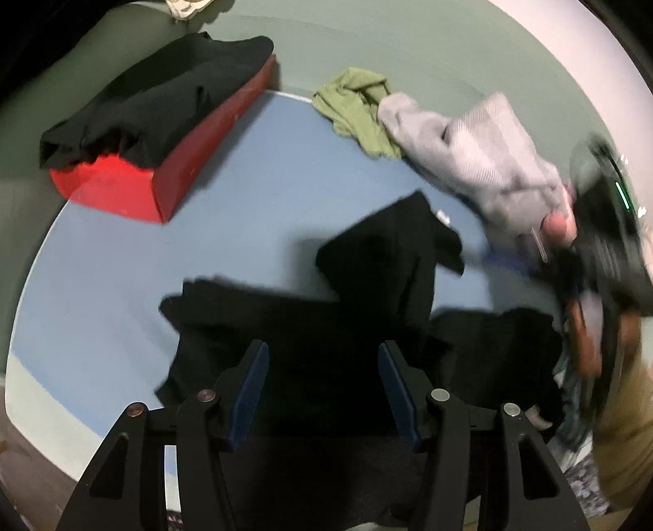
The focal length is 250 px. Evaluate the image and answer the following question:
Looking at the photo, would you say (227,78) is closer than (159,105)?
No

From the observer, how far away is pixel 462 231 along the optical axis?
33.8 centimetres

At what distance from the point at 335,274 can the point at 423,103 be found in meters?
0.400

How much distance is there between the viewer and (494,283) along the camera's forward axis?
0.307m

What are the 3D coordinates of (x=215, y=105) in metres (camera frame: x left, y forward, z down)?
(0.120, 0.217, -0.176)

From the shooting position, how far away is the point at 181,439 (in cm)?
4.6

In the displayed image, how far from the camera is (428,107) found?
394 mm

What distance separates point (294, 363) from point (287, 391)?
2.4 cm

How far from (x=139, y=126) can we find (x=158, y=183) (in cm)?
6.1

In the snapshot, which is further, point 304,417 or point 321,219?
point 321,219

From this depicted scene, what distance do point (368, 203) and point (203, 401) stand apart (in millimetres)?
292

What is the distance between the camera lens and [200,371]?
174 millimetres

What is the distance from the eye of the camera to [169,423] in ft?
0.183

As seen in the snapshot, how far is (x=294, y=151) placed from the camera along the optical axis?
33.1 centimetres

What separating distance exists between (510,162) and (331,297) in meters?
0.321

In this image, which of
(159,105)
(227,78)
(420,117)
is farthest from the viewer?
(420,117)

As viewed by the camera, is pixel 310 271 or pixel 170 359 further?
pixel 310 271

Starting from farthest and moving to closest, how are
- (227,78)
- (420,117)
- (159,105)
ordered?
(420,117), (227,78), (159,105)

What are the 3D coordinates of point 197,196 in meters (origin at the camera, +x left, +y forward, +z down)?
(0.151, 0.261, -0.082)

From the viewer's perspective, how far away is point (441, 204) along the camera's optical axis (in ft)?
1.159

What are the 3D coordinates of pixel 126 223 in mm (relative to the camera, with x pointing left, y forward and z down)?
(233, 224, -51)

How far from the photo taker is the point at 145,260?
8.40 inches

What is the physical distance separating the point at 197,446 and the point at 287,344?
15.1cm
